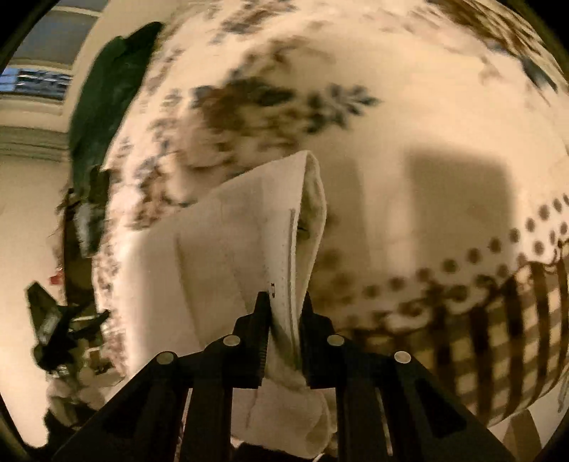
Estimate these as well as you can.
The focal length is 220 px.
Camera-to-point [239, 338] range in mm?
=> 72
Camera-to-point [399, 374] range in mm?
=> 50
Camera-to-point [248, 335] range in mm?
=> 74
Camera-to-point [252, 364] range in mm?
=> 63
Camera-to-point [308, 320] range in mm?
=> 80
